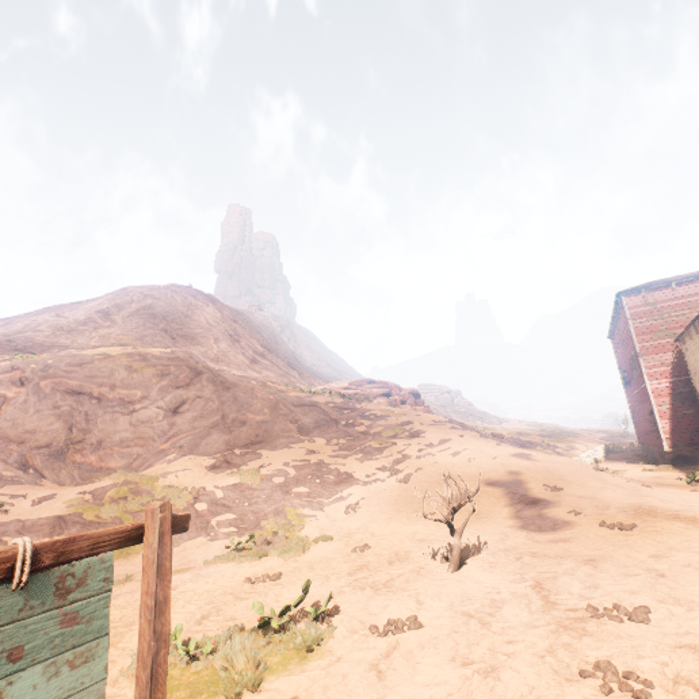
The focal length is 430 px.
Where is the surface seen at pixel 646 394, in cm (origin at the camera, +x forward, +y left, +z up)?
(2712, -1944, -297)

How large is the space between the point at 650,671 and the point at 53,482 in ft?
71.2

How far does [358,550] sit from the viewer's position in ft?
40.1

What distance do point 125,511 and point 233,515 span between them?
3717 mm

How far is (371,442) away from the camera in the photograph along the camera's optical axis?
22.8 meters

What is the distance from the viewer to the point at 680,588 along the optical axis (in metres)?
6.65

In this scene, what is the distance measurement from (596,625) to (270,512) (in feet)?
40.8

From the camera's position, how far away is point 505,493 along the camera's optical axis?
1508cm

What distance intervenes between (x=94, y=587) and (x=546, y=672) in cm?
472

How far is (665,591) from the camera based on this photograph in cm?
661

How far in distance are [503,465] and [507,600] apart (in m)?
11.7

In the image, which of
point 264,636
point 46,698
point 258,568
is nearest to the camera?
point 46,698

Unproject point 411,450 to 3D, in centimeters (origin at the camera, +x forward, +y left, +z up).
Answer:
(2116, -305, -484)

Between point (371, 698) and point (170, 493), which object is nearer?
point (371, 698)

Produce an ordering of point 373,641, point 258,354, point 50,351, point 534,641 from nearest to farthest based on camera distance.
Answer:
point 534,641
point 373,641
point 50,351
point 258,354

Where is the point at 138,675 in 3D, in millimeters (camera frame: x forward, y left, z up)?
(3054, 1331, -2077)

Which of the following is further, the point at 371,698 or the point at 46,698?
the point at 371,698

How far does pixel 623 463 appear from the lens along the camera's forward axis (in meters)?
30.9

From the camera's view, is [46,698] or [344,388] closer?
[46,698]

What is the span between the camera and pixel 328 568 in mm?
10884

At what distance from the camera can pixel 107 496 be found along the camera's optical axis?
17279mm

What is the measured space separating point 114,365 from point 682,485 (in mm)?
29184

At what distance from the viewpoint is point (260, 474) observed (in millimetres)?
18617
